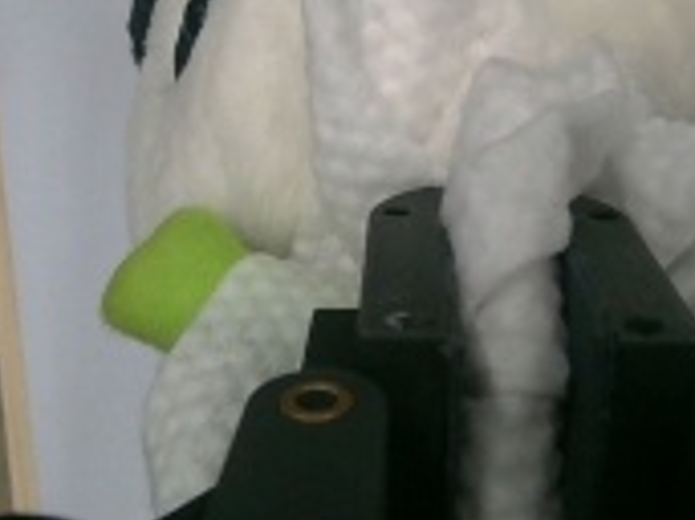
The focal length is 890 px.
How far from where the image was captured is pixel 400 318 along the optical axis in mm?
78

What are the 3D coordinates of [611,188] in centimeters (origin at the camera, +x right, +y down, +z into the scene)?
(3.3, -0.9, 10.7)

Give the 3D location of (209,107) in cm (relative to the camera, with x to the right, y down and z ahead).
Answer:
(-2.0, -2.3, 13.2)

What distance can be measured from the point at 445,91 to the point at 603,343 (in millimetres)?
49

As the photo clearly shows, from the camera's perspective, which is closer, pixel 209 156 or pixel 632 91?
pixel 632 91

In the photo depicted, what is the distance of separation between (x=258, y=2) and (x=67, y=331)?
4.55 inches

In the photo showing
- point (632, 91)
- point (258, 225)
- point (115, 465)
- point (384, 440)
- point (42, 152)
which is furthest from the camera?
point (42, 152)

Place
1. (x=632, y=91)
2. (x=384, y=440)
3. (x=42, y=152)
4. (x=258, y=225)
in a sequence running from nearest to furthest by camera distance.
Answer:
(x=384, y=440)
(x=632, y=91)
(x=258, y=225)
(x=42, y=152)

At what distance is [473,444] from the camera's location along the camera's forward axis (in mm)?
86

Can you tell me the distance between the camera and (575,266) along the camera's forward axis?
0.086 meters

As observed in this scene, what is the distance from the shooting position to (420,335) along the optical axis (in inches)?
2.94

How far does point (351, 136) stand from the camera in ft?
0.375

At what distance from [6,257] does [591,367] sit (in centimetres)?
18.0

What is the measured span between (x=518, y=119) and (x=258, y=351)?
0.137 feet

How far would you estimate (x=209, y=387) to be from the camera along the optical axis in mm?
107

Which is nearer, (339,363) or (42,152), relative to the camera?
(339,363)

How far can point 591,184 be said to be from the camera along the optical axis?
0.348ft

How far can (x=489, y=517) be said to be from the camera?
0.281 feet

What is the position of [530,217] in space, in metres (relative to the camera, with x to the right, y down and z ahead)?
(0.019, -0.004, 0.090)

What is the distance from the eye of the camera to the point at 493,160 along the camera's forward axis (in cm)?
9.3

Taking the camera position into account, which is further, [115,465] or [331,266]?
[115,465]

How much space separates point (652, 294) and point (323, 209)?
0.176ft

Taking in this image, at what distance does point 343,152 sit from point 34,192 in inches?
5.33
